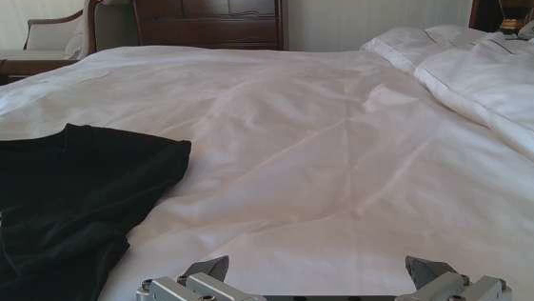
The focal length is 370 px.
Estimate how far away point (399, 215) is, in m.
0.381
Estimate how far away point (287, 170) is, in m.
0.478
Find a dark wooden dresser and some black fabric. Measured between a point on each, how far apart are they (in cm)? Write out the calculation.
Dark wooden dresser: at (227, 15), depth ≈ 279.4 cm
Black fabric: at (79, 185), depth ≈ 45.4 cm
Gap in the image plane ≈ 126.5 cm
Depth gap = 279.4 - 45.4 = 234.0 cm
Straight-line distance = sqrt(gap in the image plane^2 + depth gap^2) = sqrt(126.5^2 + 234.0^2) = 266.0 cm
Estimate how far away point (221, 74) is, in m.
0.980
